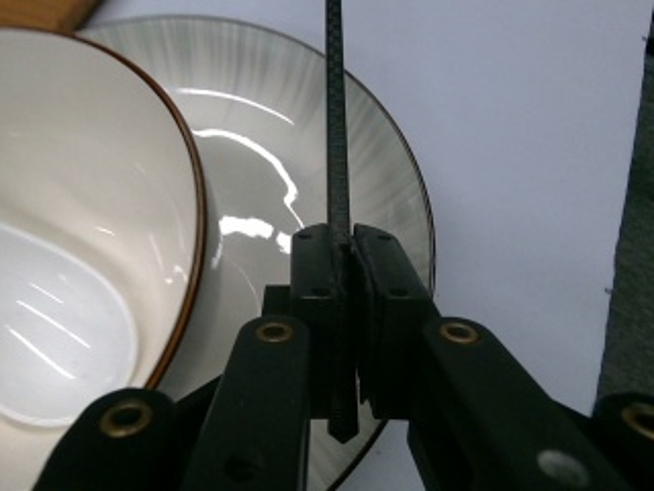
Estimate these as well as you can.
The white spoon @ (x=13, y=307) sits 11.5 cm from the camera.
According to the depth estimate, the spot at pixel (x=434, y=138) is 18.1 cm from the camera.
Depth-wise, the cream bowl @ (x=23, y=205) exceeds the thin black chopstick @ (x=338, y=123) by 3.1 cm.
